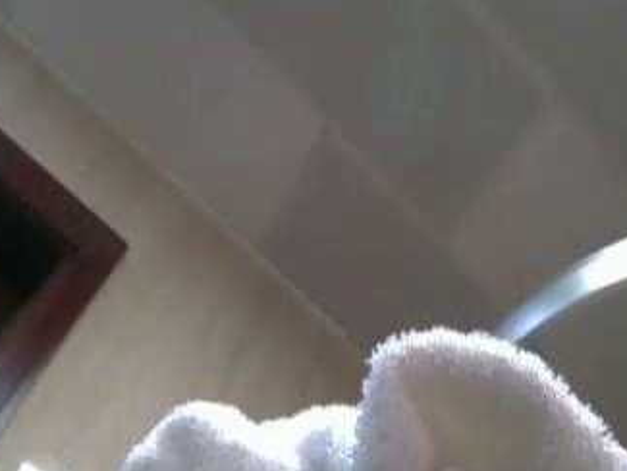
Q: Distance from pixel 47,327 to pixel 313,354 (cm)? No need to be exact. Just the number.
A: 53
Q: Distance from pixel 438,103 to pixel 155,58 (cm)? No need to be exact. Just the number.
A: 54
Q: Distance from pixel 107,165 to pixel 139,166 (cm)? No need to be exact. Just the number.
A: 7
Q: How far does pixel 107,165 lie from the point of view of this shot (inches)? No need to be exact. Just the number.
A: 49
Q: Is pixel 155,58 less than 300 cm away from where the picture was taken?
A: Yep
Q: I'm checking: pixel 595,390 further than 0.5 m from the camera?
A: Yep
